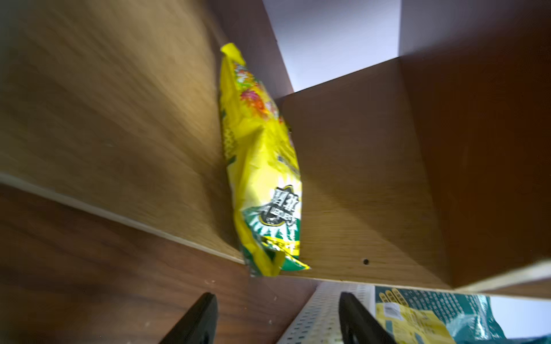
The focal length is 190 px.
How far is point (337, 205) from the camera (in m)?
0.199
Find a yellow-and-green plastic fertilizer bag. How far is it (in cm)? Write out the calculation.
Position in the image: (259, 151)
Opposite edges: (248, 71), (278, 273)
Size in the image = sqrt((278 - 248)**2 + (273 - 71)**2) = 204 px
Physical size ~ 14.1 cm
Depth = focal length * physical size / size in the image = 190 * 14.1 / 204 = 13.1 cm
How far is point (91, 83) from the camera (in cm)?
8.1
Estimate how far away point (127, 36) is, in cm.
9.5
